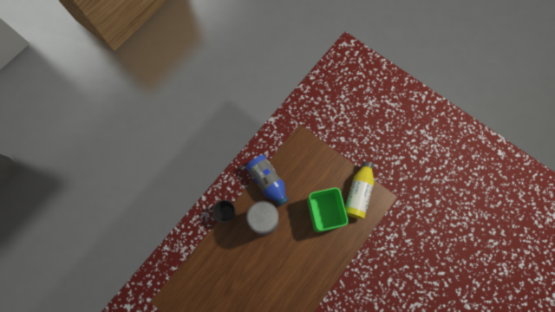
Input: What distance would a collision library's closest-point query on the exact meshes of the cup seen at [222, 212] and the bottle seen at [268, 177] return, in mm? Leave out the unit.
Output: 80
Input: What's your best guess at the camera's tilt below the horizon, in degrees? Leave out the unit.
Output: 75
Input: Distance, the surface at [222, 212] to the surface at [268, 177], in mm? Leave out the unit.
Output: 158
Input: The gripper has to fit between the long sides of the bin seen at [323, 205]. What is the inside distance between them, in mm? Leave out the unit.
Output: 74
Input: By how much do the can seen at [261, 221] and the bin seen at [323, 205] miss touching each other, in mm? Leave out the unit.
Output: 85
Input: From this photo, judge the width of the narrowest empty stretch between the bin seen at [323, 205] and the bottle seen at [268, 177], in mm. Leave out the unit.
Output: 49
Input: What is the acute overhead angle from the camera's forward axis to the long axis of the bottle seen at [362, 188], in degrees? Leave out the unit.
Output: 19
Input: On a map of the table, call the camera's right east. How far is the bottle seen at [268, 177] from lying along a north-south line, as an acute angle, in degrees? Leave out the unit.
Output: 34
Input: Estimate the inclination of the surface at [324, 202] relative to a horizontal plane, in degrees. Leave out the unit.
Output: 0
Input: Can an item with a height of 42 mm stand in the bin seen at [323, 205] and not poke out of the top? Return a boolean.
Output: true
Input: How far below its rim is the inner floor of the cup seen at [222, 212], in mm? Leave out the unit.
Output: 43
